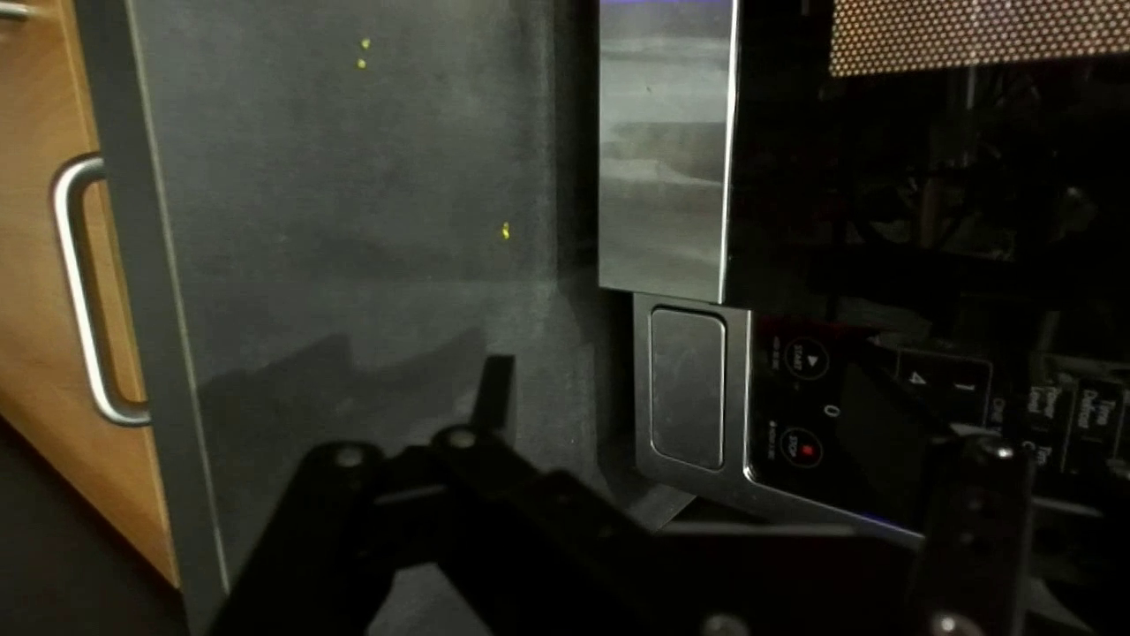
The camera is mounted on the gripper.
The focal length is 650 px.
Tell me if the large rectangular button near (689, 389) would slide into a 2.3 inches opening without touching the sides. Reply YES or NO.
YES

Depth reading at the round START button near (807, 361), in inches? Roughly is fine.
9 inches

